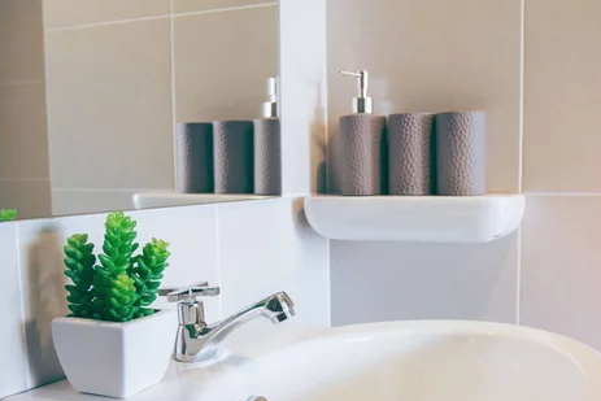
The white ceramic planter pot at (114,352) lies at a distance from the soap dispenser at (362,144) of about 0.60 m.
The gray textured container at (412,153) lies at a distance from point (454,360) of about 0.32 m.
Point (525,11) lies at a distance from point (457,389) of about 0.55 m.
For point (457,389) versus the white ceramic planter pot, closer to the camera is the white ceramic planter pot.
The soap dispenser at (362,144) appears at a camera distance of 1.68 m.
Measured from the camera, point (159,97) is 1.48 m away.
